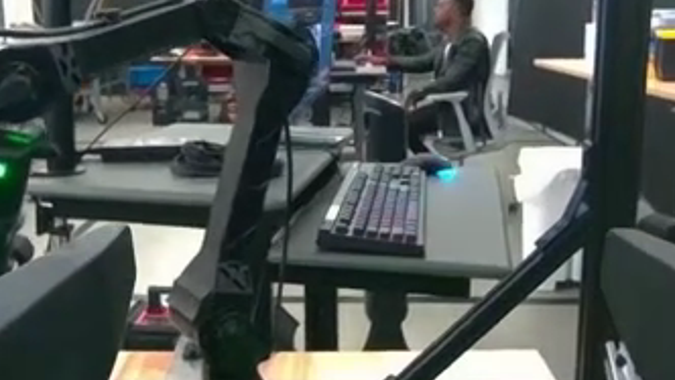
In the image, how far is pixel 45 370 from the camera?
0.078 meters

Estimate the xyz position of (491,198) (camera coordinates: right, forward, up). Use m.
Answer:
(0.286, 1.251, -0.013)

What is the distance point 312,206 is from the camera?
1160 millimetres

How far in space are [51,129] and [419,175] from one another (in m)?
0.690

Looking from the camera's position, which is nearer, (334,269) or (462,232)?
(334,269)

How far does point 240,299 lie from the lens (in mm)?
635

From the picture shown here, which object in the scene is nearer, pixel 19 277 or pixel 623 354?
pixel 19 277

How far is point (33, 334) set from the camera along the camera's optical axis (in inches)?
2.93

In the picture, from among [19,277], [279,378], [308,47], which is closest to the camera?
[19,277]

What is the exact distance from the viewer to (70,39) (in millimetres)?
491

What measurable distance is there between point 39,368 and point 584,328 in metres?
0.634

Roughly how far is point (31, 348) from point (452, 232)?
1002 millimetres

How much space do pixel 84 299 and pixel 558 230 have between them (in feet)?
1.918

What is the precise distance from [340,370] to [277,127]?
0.320 meters

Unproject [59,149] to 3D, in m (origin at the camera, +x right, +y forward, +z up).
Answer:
(-0.471, 1.094, 0.069)

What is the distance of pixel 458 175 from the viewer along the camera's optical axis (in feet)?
4.557

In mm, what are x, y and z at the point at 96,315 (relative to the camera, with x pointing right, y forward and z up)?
(-33, 91, -17)

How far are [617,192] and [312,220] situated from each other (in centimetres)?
58.0

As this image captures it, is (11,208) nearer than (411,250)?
Yes

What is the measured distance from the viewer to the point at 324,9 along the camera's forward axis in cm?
120.7

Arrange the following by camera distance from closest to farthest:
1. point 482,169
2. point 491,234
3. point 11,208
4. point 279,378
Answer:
point 11,208, point 279,378, point 491,234, point 482,169

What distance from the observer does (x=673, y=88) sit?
2.300 meters

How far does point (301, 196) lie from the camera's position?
3.671ft
